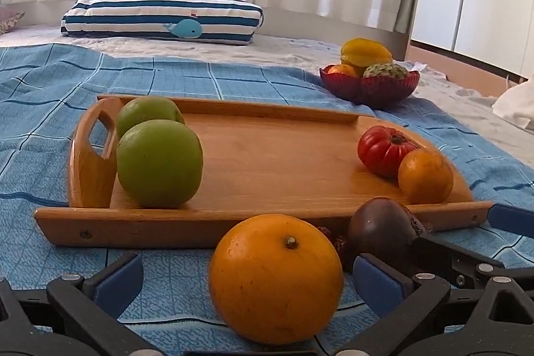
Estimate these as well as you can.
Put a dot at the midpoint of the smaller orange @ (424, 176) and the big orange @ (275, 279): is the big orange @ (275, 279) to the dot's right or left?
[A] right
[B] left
[B]
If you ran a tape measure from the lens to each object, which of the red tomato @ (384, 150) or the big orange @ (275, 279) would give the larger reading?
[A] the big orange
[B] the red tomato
[B]
